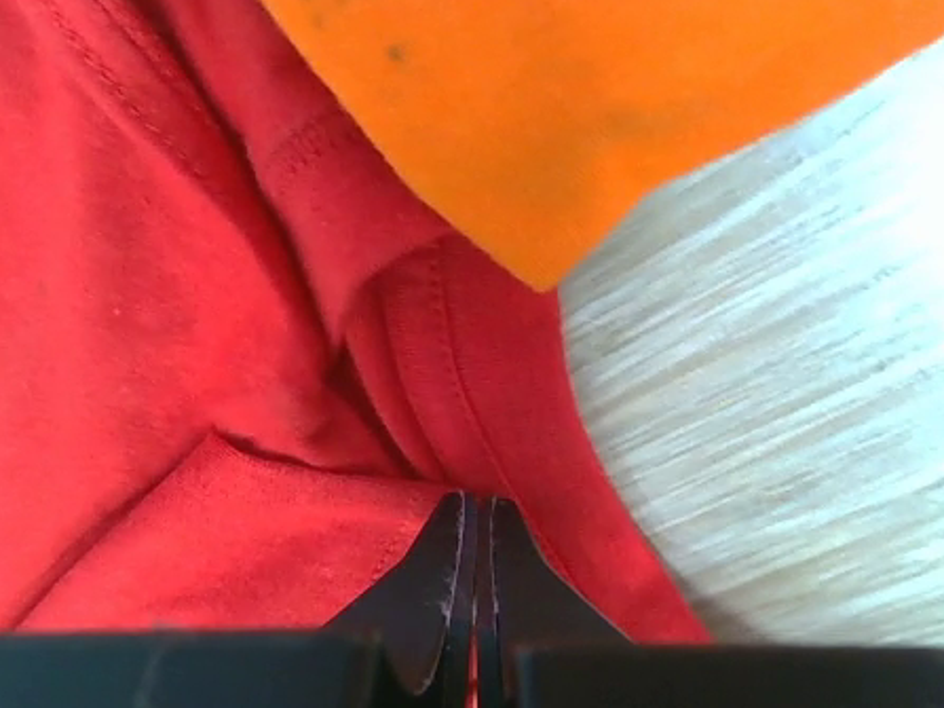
whats the distance to the red cloth @ [159, 364] from the gripper fingers
In cm, please. Answer in a sentence.
Answer:
The Euclidean distance from the gripper fingertips to the red cloth @ [159, 364] is 6.2 cm.
